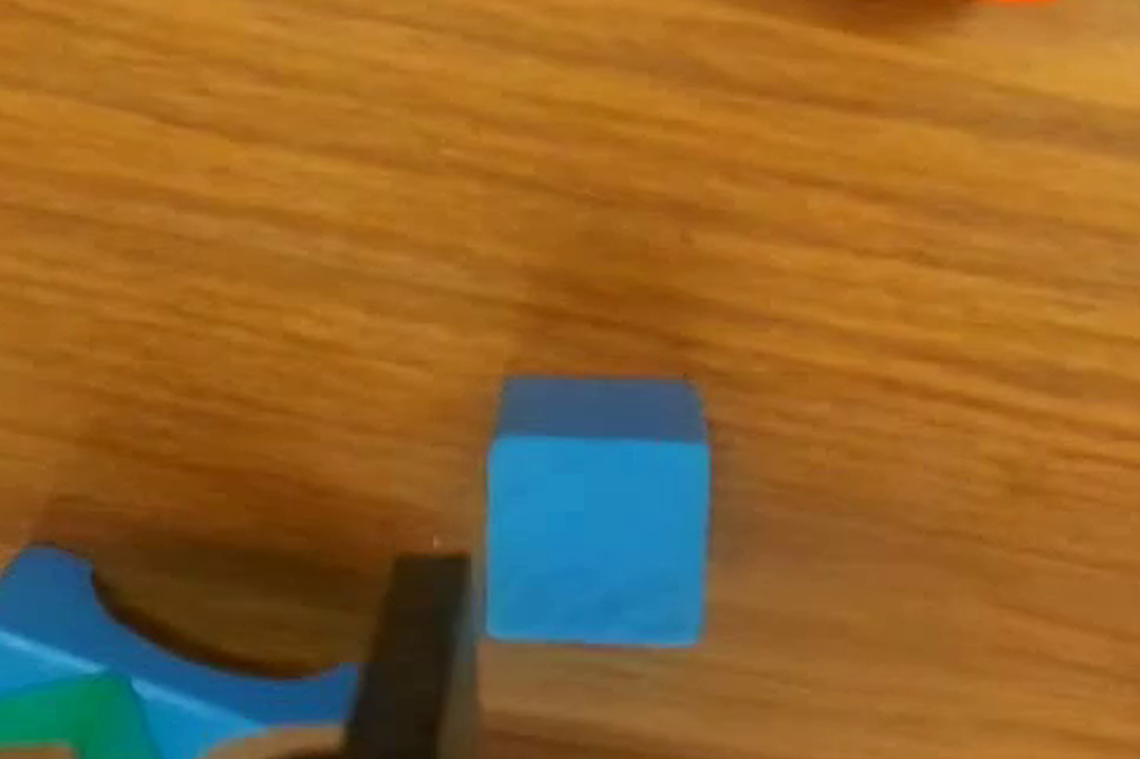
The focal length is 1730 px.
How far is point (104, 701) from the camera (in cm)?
23.1
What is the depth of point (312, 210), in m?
0.245
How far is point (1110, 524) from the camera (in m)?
0.259
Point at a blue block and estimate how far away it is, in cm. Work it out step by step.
Position in the image: (601, 444)
Edges: (489, 508), (708, 514)
Apparent size = sqrt((708 - 489)**2 + (514 - 508)**2) = 219 px
True size ~ 2.7 cm
Depth = focal length * true size / apparent size = 1730 * 2.7 / 219 = 21.3 cm
